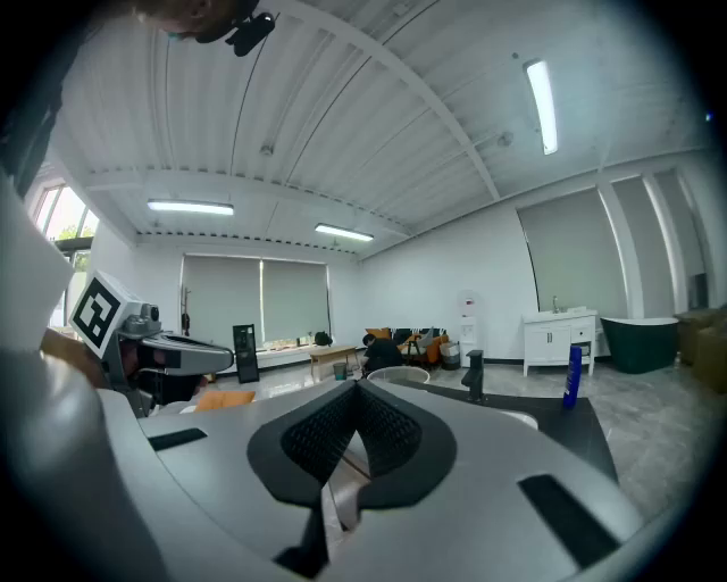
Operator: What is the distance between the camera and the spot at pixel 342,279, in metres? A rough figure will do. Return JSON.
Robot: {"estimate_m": 4.4}
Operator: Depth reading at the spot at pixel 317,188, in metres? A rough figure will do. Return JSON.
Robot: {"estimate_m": 2.1}
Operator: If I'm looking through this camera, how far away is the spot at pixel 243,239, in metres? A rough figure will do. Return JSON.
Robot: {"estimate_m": 3.0}
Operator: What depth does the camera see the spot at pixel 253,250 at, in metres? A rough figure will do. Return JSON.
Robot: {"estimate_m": 3.2}
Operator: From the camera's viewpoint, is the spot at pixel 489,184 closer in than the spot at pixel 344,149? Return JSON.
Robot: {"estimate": false}
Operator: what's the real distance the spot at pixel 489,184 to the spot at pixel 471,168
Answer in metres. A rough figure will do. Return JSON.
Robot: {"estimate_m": 0.4}
